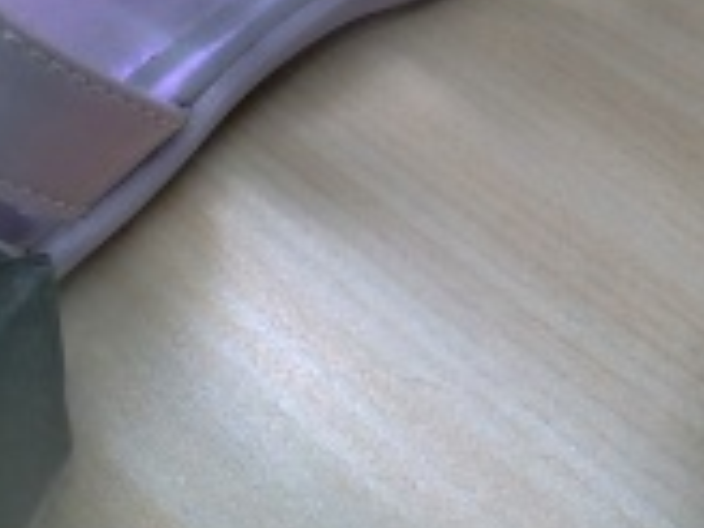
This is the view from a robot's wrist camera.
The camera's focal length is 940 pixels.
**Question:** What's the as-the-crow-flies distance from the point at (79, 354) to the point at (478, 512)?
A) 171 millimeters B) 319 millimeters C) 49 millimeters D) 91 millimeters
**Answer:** C

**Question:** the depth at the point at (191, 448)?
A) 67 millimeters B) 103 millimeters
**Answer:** B

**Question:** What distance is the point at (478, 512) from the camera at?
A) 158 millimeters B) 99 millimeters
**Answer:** B

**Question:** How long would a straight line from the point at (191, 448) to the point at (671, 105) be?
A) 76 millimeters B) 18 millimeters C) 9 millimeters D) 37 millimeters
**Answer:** A

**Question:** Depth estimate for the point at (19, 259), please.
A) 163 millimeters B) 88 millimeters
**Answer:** B

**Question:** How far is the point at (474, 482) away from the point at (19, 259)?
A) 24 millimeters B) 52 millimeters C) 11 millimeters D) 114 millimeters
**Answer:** B

